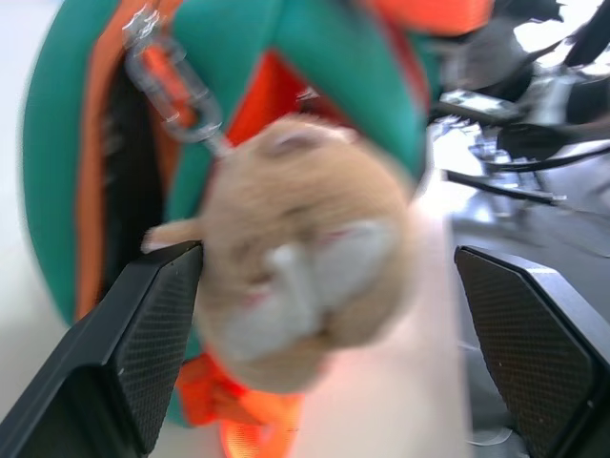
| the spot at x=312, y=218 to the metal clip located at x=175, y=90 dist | 52 mm |
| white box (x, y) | not in the image |
